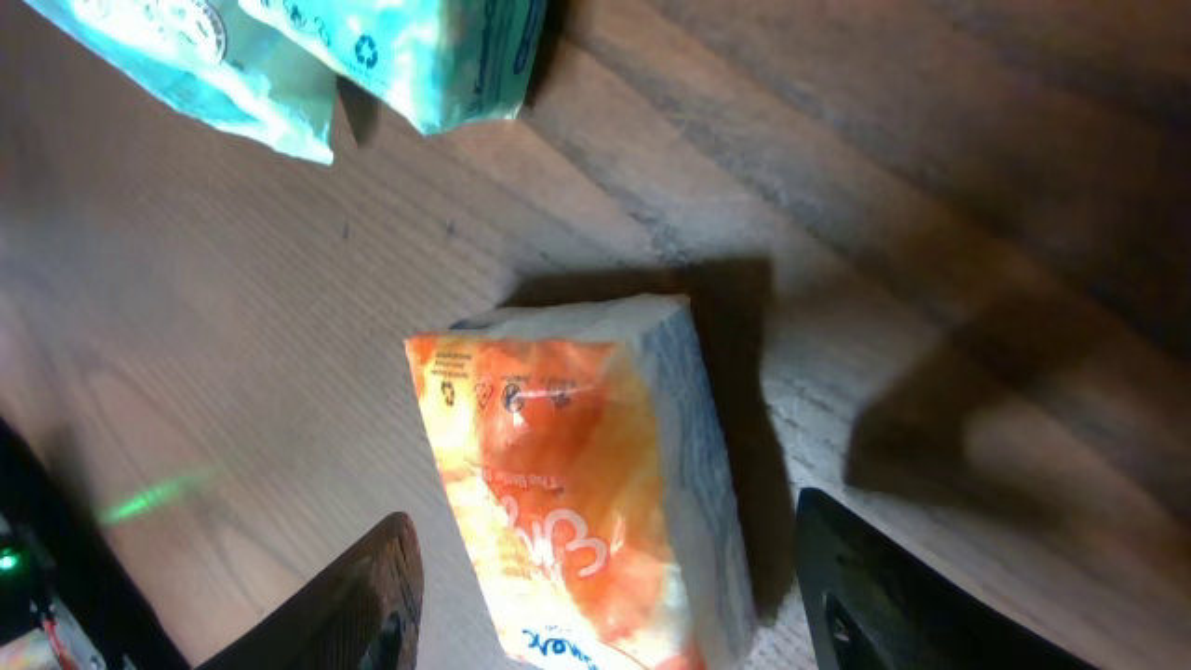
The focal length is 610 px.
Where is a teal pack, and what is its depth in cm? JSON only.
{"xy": [436, 54], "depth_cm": 9.0}
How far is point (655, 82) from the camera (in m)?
0.101
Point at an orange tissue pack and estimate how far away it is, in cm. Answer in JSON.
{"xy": [564, 393], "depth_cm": 9.2}
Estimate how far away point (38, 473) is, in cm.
41.9
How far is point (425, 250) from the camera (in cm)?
14.3
